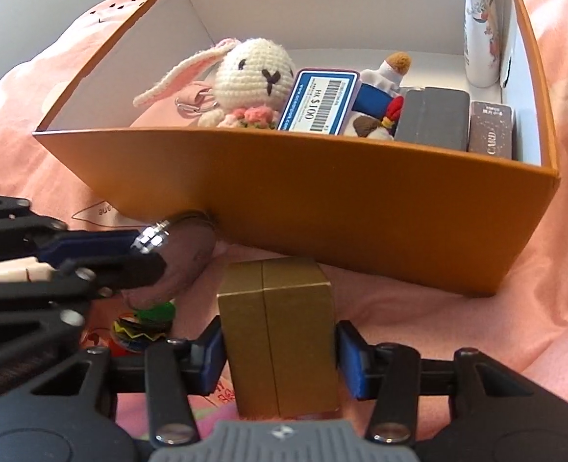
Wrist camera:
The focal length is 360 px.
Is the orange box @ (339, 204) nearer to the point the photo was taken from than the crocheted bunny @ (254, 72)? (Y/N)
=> Y
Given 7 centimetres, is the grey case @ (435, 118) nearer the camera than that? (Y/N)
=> N
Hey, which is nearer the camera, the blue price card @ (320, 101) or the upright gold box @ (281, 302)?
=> The upright gold box, by the look of it.
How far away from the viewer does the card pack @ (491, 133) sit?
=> Somewhere near 0.161 metres.
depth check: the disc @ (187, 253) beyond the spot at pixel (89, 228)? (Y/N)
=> N
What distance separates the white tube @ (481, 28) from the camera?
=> Maybe 0.195 metres.
